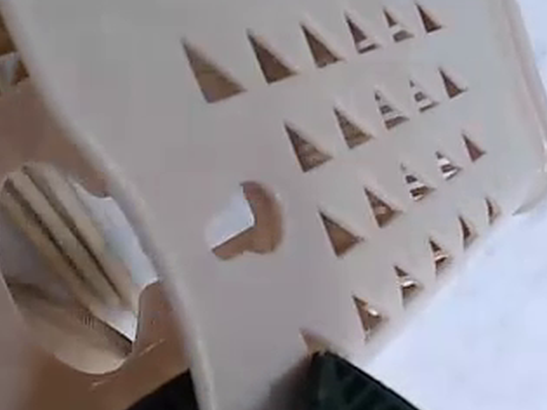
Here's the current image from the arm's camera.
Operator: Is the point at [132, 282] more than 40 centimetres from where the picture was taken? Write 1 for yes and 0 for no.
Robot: 0
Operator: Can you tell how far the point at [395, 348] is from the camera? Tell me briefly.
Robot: About 27.2 centimetres from the camera.
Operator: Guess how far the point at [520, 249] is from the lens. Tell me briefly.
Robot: 27.5 centimetres or so.
